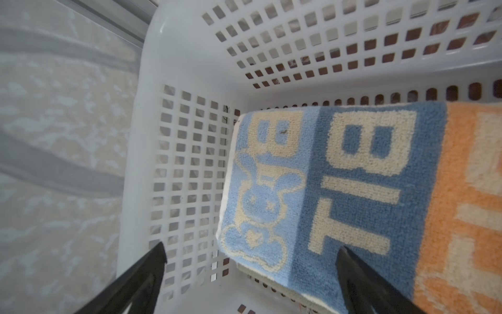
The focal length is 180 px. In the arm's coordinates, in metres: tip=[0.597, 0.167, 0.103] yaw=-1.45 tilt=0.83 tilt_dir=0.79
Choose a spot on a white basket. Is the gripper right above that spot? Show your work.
White basket: pixel (190, 81)
Going straight down, the gripper lands at: (279, 239)
Gap right in the picture ≈ -0.063 m
Gap up in the picture ≈ 0.118 m
Picture right, in the arm's axes = (cos(yaw), sin(yaw)) = (cos(-1.45), sin(-1.45)) = (0.121, -0.993)
Picture up, in the arm's axes = (-sin(yaw), cos(yaw)) = (0.993, 0.121)
Move = gap right × picture right + gap up × picture up = -0.063 × (0.121, -0.993) + 0.118 × (0.993, 0.121) = (0.110, 0.077) m
New position = tip + move = (0.597, 0.167) + (0.110, 0.077) = (0.707, 0.244) m
Distance to move = √(0.110² + 0.077²) = 0.134 m
Lined up (within 0.02 m)? 0.134 ≥ 0.02, so no
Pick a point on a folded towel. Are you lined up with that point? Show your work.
Folded towel: pixel (358, 190)
Going straight down, the gripper lands at: (279, 239)
Gap right in the picture ≈ 0.051 m
Gap up in the picture ≈ 0.032 m
Picture right, in the arm's axes = (cos(yaw), sin(yaw)) = (cos(-1.45), sin(-1.45)) = (0.121, -0.993)
Picture up, in the arm's axes = (-sin(yaw), cos(yaw)) = (0.993, 0.121)
Move = gap right × picture right + gap up × picture up = 0.051 × (0.121, -0.993) + 0.032 × (0.993, 0.121) = (0.038, -0.047) m
New position = tip + move = (0.597, 0.167) + (0.038, -0.047) = (0.635, 0.120) m
Distance to move = √(0.038² + (-0.047)²) = 0.060 m
Lined up (within 0.02 m)? 0.060 ≥ 0.02, so no
